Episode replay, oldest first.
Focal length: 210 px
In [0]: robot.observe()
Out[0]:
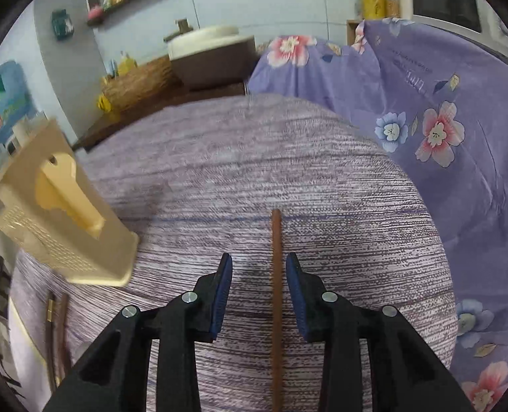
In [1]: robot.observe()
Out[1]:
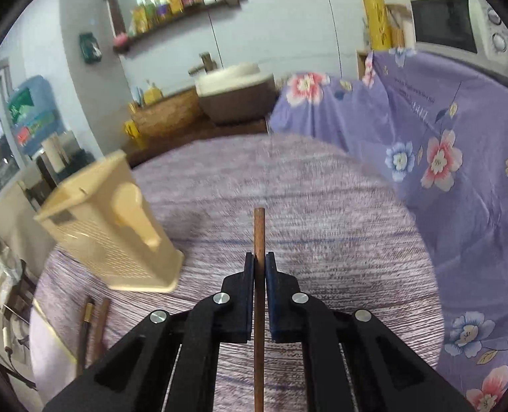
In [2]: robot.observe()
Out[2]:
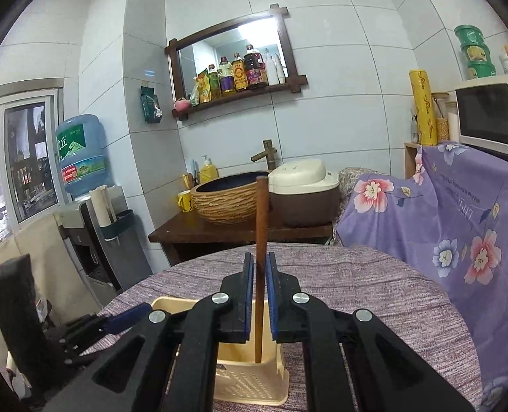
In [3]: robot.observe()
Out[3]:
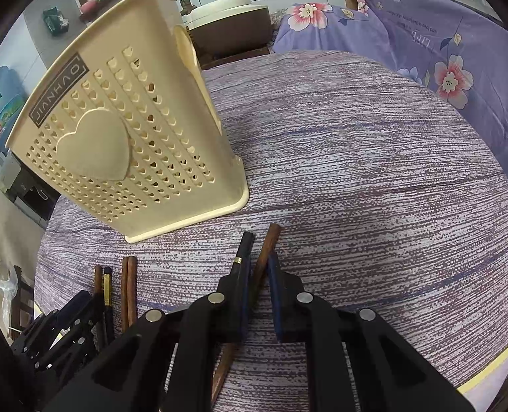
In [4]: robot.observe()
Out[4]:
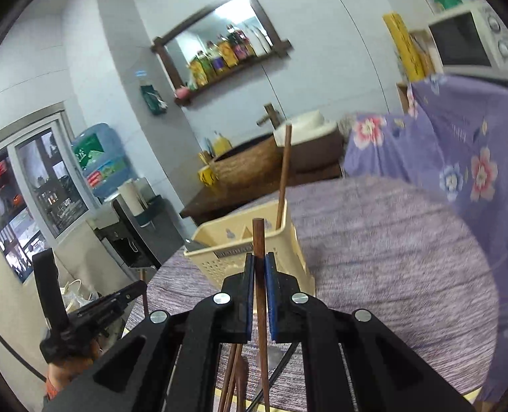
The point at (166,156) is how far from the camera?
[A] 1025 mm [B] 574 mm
A

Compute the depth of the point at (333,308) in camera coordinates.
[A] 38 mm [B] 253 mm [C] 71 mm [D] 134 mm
B

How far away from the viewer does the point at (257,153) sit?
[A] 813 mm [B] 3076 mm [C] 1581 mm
A

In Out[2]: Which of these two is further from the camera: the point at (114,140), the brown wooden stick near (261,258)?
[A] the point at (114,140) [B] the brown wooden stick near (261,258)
A

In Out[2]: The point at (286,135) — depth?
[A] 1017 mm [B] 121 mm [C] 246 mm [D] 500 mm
A

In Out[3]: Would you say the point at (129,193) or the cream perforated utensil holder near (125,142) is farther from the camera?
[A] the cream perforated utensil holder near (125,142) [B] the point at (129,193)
B

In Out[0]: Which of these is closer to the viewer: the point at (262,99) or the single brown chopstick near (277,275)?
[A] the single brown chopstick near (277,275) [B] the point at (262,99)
A

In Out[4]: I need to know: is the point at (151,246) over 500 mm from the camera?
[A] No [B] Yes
B

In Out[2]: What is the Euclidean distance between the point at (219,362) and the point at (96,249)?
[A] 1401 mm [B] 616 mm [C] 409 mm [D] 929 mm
D

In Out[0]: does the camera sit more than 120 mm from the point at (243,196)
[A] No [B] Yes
B

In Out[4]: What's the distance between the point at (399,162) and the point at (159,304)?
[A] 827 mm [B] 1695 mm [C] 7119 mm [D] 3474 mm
A

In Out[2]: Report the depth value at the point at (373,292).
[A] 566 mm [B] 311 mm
B

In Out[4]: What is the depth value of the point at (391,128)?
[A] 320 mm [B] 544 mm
B

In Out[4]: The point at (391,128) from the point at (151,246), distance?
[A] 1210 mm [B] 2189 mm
A

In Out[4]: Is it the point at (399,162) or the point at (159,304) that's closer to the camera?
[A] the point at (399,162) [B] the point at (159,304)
B

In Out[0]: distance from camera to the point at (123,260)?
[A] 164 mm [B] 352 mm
A

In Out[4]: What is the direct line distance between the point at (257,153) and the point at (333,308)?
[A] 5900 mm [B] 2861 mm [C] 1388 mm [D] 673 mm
D

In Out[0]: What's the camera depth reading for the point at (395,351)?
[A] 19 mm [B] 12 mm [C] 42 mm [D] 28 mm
C

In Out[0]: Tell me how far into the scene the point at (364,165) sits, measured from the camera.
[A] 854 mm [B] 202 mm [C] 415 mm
B

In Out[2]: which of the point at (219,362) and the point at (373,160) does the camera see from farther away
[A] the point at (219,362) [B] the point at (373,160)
B

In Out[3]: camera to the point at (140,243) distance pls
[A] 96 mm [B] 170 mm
B

